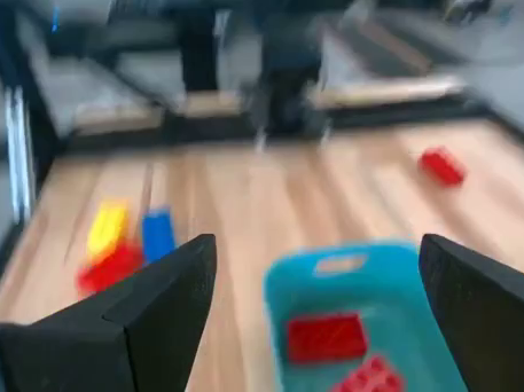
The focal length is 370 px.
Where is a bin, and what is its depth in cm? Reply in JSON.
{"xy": [291, 283], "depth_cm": 31.8}
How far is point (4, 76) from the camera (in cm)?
45.2
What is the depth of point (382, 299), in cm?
34.5
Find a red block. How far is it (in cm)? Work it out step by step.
Position in the image: (327, 335)
Edges: (288, 343), (363, 333)
Span in pixels = √((363 − 288)² + (343 − 333)²) = 76 px
Real span ≈ 6.5 cm
Distance from the camera = focal length × real span ÷ span in pixels = 370 × 6.5 ÷ 76 = 31.6 cm
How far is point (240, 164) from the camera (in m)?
0.55
